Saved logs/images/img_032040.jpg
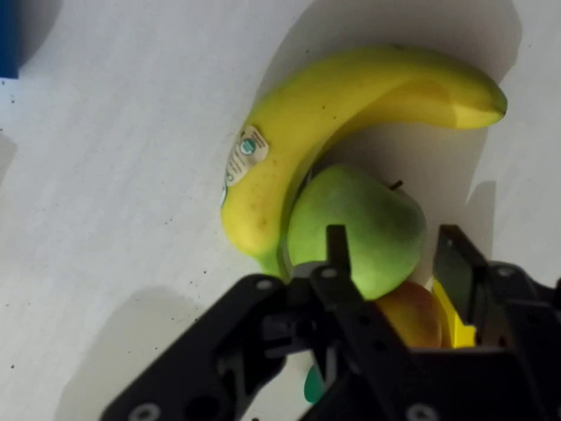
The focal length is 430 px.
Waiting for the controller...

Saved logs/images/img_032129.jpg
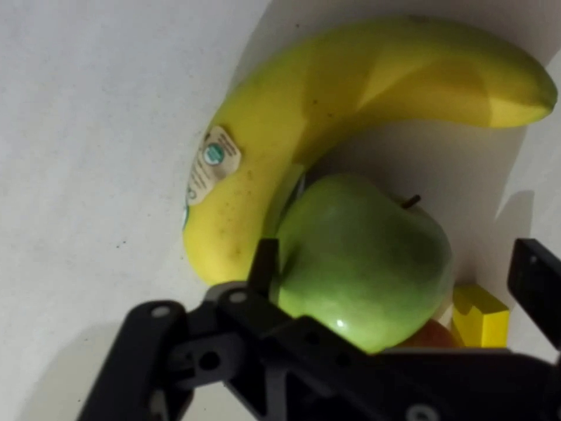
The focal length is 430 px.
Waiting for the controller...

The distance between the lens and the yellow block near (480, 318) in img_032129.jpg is 20.4 centimeters.
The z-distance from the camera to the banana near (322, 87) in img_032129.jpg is 15.5 centimeters.
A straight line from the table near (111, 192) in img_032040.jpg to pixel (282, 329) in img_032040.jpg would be 15.2 centimeters long.
